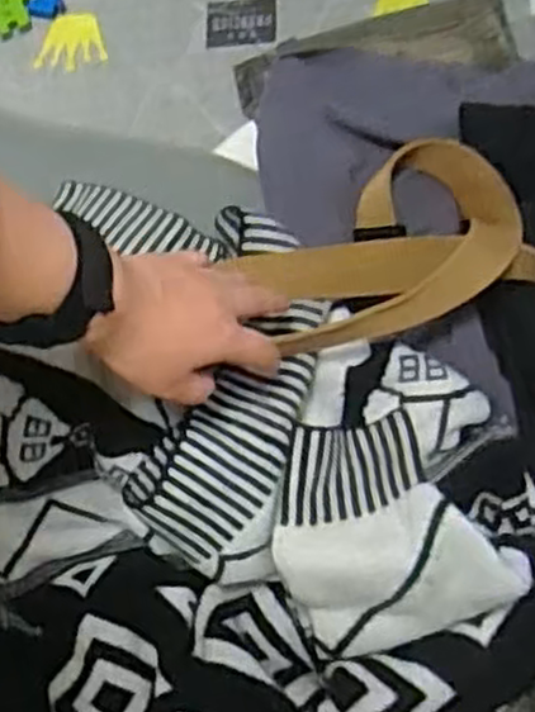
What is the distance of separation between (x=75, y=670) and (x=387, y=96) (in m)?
0.516

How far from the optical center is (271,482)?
2.030 feet

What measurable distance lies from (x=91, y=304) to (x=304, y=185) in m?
0.432

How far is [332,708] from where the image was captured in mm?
593

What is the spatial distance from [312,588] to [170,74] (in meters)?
0.478

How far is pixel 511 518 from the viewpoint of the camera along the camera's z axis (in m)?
0.659

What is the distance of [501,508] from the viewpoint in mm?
658

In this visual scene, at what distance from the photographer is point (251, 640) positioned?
680 mm

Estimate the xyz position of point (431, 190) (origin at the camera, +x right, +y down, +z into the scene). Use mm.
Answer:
(124, -129, 728)

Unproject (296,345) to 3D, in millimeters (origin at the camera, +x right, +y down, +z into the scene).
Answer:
(17, -9, 613)

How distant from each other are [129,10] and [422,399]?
45.7 cm

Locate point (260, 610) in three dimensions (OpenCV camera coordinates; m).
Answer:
(-0.008, 0.174, 0.687)

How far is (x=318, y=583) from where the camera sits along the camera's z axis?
60.9 cm

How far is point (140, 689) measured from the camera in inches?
26.11

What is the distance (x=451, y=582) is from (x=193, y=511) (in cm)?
15.8

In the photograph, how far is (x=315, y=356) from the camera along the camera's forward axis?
655mm

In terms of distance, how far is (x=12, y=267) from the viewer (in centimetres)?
38.1

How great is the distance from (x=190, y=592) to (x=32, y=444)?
0.154m
